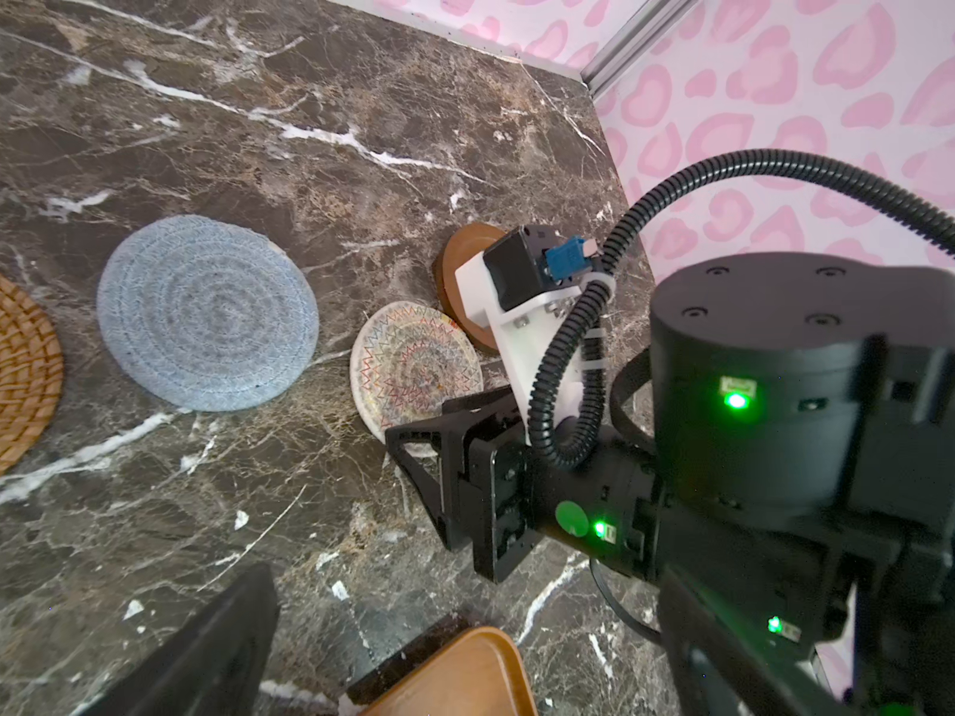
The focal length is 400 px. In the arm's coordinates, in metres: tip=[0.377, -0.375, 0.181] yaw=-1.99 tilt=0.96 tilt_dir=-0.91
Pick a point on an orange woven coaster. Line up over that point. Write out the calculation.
Orange woven coaster: at (15, 371)
Where the gripper would land: (290, 545)
Error right in the picture ≈ -0.126 m
Error up in the picture ≈ 0.072 m
Picture right, in the arm's axes = (cos(yaw), sin(yaw)) = (cos(-1.99), sin(-1.99)) = (-0.407, -0.913)
Picture up, in the arm's axes = (-sin(yaw), cos(yaw)) = (0.913, -0.407)
Move = error right × picture right + error up × picture up = -0.126 × (-0.407, -0.913) + 0.072 × (0.913, -0.407) = (0.117, 0.086) m
Target = tip + move = (0.377, -0.375) + (0.117, 0.086) = (0.494, -0.289) m
Distance to move = √(0.117² + 0.086²) = 0.145 m
Lined up already (within 0.02 m)? 0.145 ≥ 0.02, so no
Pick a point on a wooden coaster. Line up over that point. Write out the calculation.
Wooden coaster: at (476, 234)
Where the gripper would land: (290, 545)
Error right in the picture ≈ 0.121 m
Error up in the picture ≈ 0.228 m
Picture right, in the arm's axes = (cos(yaw), sin(yaw)) = (cos(-1.99), sin(-1.99)) = (-0.407, -0.913)
Picture up, in the arm's axes = (-sin(yaw), cos(yaw)) = (0.913, -0.407)
Move = error right × picture right + error up × picture up = 0.121 × (-0.407, -0.913) + 0.228 × (0.913, -0.407) = (0.159, -0.203) m
Target = tip + move = (0.377, -0.375) + (0.159, -0.203) = (0.536, -0.578) m
Distance to move = √(0.159² + (-0.203)²) = 0.258 m
Lined up already (within 0.02 m)? 0.258 ≥ 0.02, so no
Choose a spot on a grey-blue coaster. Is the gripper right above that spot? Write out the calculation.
Grey-blue coaster: at (206, 299)
Where the gripper would land: (290, 545)
Error right in the picture ≈ -0.062 m
Error up in the picture ≈ 0.121 m
Picture right, in the arm's axes = (cos(yaw), sin(yaw)) = (cos(-1.99), sin(-1.99)) = (-0.407, -0.913)
Picture up, in the arm's axes = (-sin(yaw), cos(yaw)) = (0.913, -0.407)
Move = error right × picture right + error up × picture up = -0.062 × (-0.407, -0.913) + 0.121 × (0.913, -0.407) = (0.136, 0.007) m
Target = tip + move = (0.377, -0.375) + (0.136, 0.007) = (0.513, -0.368) m
Distance to move = √(0.136² + 0.007²) = 0.136 m
Lined up (within 0.02 m)? 0.136 ≥ 0.02, so no
